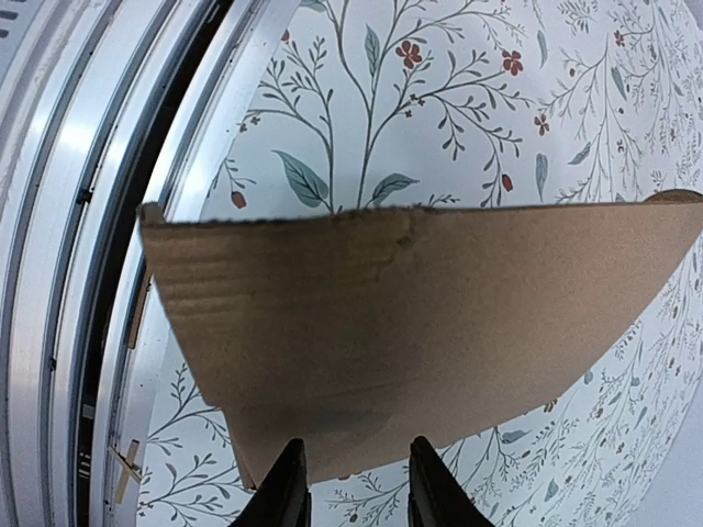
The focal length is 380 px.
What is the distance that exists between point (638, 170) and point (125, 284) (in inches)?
15.72

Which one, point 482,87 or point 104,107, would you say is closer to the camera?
point 104,107

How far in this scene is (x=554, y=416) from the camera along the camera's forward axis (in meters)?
0.264

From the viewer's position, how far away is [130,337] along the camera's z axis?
0.580 ft

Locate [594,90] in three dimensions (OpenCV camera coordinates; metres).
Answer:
(0.192, -0.136, 0.234)

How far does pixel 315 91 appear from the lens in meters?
0.172

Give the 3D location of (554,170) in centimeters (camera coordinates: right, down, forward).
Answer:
(13.8, -6.2, 22.7)

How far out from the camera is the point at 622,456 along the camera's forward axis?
33.3 cm

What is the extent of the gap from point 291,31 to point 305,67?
0.072ft

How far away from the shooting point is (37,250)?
0.138 metres

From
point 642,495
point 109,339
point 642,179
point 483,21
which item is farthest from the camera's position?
point 642,495

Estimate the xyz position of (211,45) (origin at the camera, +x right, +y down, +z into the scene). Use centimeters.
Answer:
(-7.2, -11.0, 16.0)

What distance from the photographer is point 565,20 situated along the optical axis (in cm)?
21.8

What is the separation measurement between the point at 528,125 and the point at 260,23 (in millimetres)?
174

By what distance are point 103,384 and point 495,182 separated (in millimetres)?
259

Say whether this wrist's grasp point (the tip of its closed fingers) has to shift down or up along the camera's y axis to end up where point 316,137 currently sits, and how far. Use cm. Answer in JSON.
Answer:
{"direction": "up", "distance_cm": 11.3}

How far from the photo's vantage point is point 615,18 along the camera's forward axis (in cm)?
23.9

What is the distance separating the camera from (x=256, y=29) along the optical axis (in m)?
0.161

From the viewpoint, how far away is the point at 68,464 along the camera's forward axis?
0.154 meters

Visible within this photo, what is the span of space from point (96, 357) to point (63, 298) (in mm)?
41

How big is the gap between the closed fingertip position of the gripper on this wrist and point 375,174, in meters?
0.136

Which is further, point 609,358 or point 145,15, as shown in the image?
point 609,358

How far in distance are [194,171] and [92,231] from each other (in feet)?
0.190

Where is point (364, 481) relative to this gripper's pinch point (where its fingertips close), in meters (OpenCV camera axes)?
(0.006, 0.088, 0.120)

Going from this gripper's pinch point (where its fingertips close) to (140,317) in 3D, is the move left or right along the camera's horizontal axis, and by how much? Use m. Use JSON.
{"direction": "left", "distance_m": 0.115}

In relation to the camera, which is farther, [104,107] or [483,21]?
[483,21]

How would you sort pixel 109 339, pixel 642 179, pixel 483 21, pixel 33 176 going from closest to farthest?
1. pixel 33 176
2. pixel 109 339
3. pixel 483 21
4. pixel 642 179
